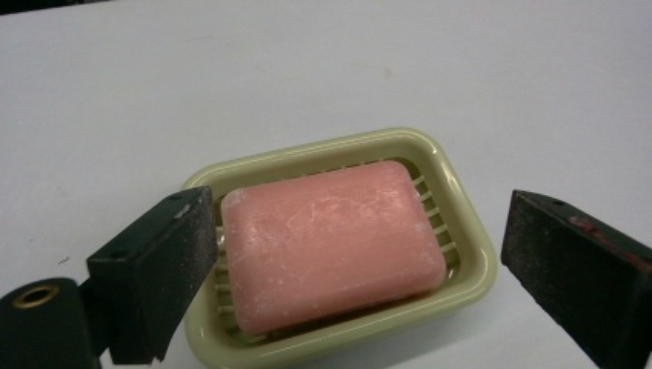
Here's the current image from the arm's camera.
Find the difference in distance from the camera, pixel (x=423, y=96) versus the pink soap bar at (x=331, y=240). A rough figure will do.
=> Approximately 10 cm.
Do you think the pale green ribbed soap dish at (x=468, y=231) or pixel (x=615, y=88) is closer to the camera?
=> The pale green ribbed soap dish at (x=468, y=231).
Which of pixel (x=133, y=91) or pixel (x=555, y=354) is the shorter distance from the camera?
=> Pixel (x=555, y=354).
